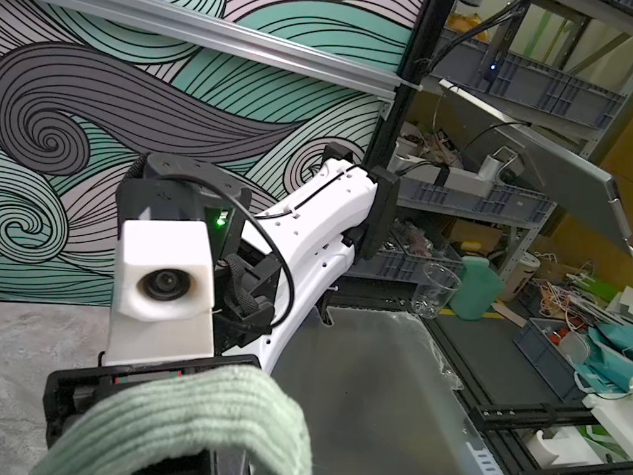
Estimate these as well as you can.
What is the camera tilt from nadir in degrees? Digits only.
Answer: 63
